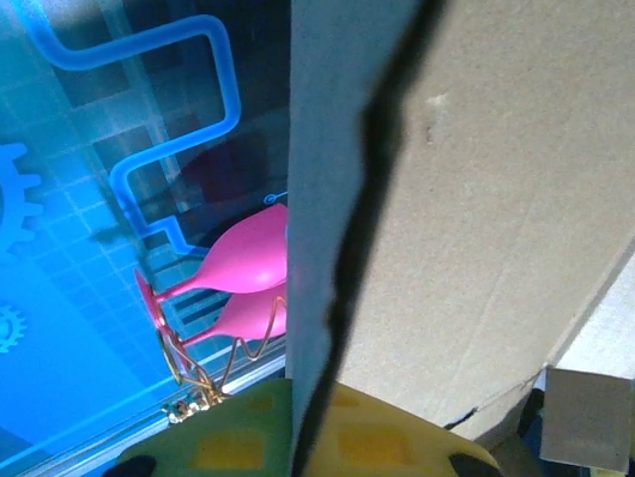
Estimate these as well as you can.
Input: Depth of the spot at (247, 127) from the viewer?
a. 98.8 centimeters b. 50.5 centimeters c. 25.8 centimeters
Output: b. 50.5 centimeters
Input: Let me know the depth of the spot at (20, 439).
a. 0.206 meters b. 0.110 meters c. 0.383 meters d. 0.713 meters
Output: d. 0.713 meters
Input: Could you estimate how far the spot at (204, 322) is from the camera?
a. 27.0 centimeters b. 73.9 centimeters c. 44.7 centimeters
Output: b. 73.9 centimeters
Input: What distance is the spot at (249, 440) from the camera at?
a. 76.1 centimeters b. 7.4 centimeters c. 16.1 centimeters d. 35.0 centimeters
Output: b. 7.4 centimeters
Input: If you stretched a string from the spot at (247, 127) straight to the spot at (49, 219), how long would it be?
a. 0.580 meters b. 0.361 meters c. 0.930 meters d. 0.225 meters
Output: d. 0.225 meters
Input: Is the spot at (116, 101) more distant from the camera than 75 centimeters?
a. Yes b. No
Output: b. No
